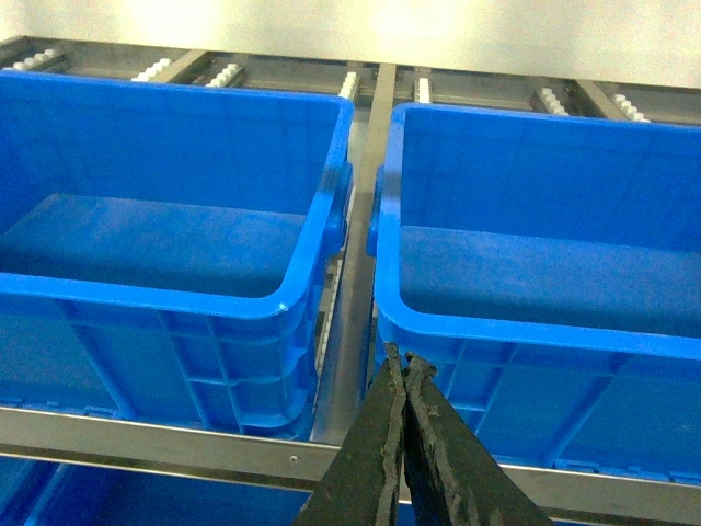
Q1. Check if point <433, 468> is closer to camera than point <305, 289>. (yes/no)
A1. yes

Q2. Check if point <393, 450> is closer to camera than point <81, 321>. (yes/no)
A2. yes

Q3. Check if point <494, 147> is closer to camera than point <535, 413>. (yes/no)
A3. no

